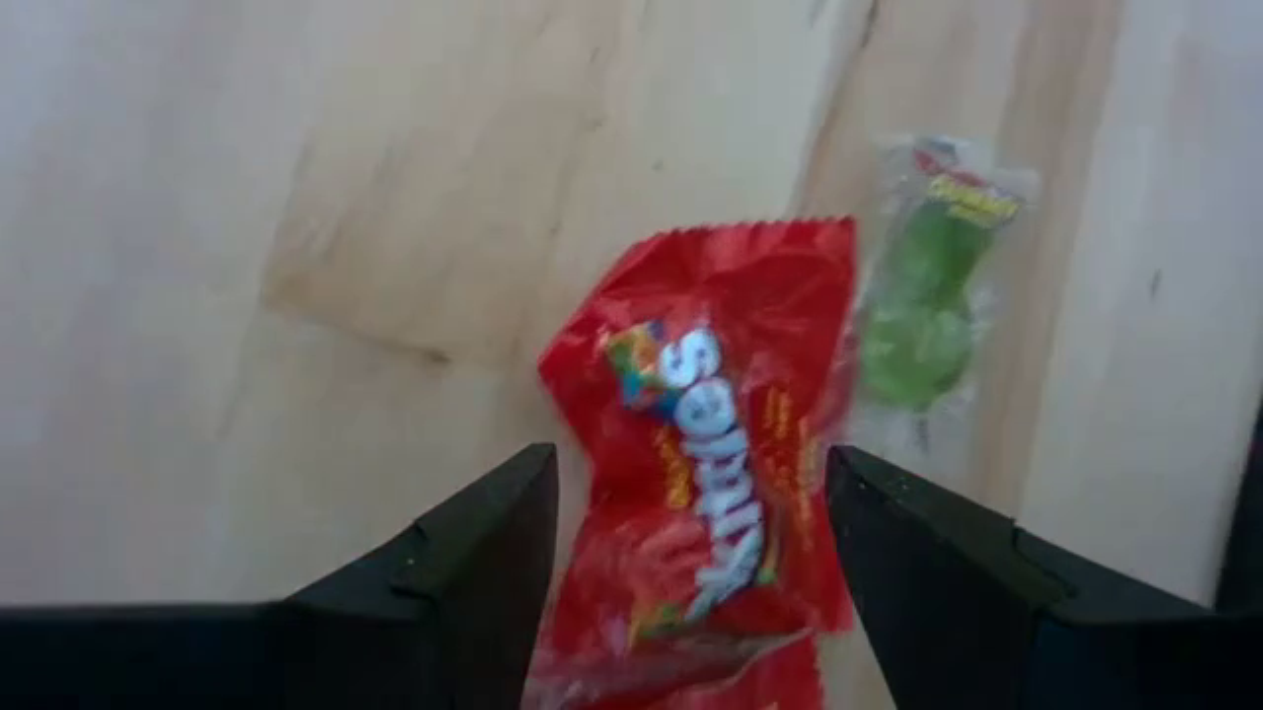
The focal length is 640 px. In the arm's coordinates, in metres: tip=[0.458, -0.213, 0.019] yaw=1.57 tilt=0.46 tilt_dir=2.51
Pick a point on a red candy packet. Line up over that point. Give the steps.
Red candy packet: pixel (695, 377)
Spot straight below the gripper: (696, 472)
Offset right in the image ~ -0.001 m
Offset up in the image ~ 0.017 m
Image right, in the arm's axes = (cos(yaw), sin(yaw)) = (cos(1.57), sin(1.57)) = (0.001, 1.000)
Image up, in the arm's axes = (-sin(yaw), cos(yaw)) = (-1.000, 0.001)
Move = offset right * image right + offset up * image up = -0.001 * (0.001, 1.000) + 0.017 * (-1.000, 0.001) = (-0.017, -0.001) m
Target = tip + move = (0.458, -0.213) + (-0.017, -0.001) = (0.441, -0.214) m
Distance to move = sqrt((-0.017)**2 + (-0.001)**2) = 0.017 m
Lined up before moving (within 0.02 m)? 0.017 < 0.02, so yes
